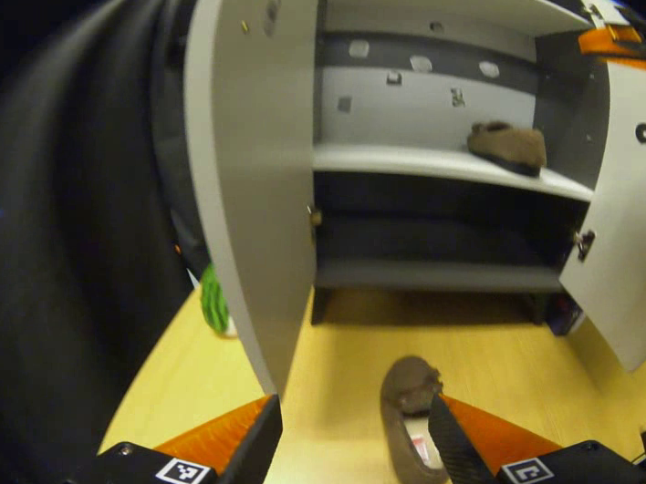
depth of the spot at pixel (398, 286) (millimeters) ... 434
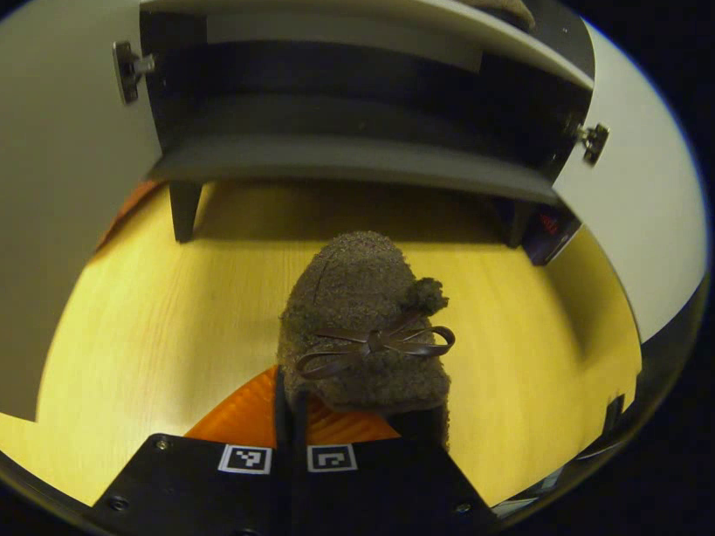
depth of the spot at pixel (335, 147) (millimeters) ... 251
